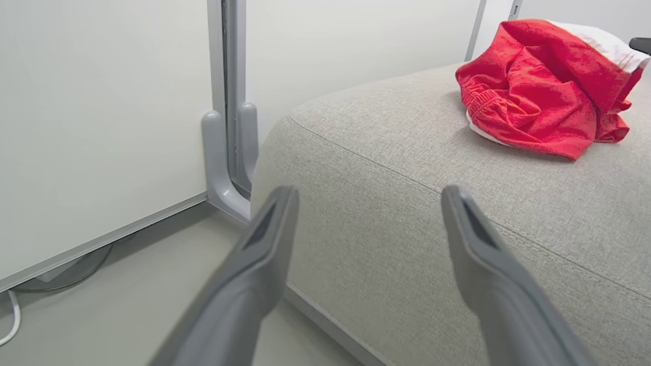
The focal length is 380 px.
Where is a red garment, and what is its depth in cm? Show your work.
Pixel: (547, 82)
Edge pixels: (461, 66), (629, 104)
Size in pixels = √((629 − 461)² + (104 − 66)²) = 172 px
Real size ≈ 20.1 cm
Depth = focal length × real size / size in pixels = 380 × 20.1 / 172 = 44.4 cm
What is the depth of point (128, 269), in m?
0.647
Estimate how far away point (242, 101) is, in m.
0.732
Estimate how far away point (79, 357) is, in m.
0.502
